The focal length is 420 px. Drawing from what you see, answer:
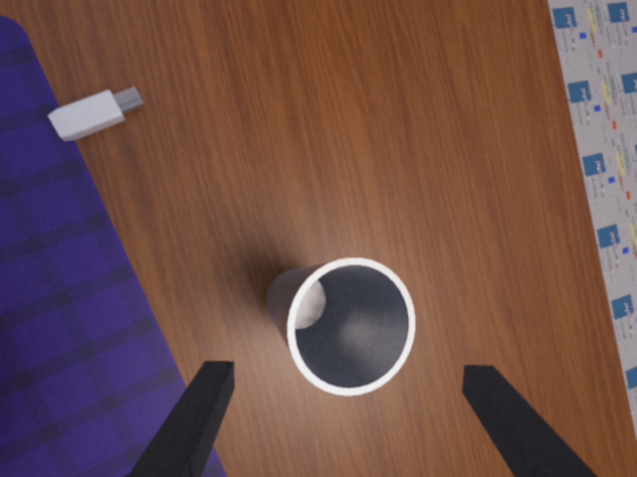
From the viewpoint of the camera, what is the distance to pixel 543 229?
38.2 centimetres

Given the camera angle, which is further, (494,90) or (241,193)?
(494,90)

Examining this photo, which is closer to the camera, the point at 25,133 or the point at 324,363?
the point at 324,363

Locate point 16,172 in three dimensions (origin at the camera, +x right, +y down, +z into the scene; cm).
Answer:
(-18.6, -4.1, 26.1)

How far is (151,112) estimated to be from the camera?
0.935 feet

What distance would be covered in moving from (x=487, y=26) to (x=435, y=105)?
92 mm

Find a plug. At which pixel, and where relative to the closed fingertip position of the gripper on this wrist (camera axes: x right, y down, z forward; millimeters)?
(95, 113), offset (-148, -121, 128)

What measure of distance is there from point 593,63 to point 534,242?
3.887 ft

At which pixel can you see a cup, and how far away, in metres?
(343, 323), 0.279 metres

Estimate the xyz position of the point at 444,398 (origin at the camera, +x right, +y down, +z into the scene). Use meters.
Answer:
(0.103, 0.132, 0.347)

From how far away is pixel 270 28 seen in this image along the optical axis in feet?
1.020

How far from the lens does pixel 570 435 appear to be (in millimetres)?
385

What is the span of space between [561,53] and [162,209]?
1326 mm

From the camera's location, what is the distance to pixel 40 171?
0.868ft

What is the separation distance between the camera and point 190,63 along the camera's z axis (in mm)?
293

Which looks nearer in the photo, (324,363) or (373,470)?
(324,363)

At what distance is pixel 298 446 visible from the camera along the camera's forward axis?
0.309 m

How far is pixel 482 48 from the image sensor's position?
367 mm

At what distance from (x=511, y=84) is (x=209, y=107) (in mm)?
263
